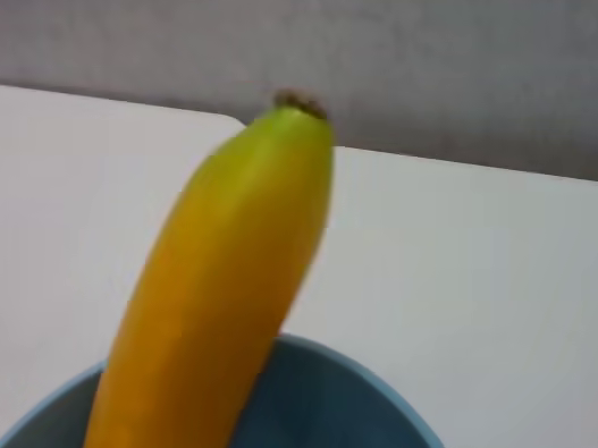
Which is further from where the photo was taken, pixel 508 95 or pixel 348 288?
pixel 508 95

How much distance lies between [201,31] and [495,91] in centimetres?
26.1

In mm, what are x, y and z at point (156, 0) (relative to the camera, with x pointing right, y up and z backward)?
(-127, 198, -609)

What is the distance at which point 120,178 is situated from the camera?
57.4 cm

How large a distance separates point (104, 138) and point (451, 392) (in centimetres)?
41.5

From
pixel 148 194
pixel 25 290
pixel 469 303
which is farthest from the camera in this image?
pixel 148 194

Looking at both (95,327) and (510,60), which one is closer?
(95,327)

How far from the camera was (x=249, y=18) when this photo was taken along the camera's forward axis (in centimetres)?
57.6

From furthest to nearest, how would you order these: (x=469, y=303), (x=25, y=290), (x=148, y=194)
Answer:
(x=148, y=194) > (x=25, y=290) > (x=469, y=303)

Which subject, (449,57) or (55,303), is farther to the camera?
(449,57)

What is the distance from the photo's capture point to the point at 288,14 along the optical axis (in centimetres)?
55.5

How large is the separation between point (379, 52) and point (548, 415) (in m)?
0.31

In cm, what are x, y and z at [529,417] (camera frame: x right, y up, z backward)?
(11.2, -9.4, -33.9)

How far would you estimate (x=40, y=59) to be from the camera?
728mm

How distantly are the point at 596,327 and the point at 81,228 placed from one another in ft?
1.18

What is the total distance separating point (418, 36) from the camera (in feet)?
1.69

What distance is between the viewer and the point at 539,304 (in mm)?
400

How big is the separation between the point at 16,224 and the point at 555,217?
1.303 ft

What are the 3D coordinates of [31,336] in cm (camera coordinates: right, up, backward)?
(-16.5, -6.9, -42.9)

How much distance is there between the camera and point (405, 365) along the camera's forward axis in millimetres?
374

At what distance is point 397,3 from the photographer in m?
0.51

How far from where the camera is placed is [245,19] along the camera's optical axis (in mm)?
578

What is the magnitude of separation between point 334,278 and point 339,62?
20.8cm
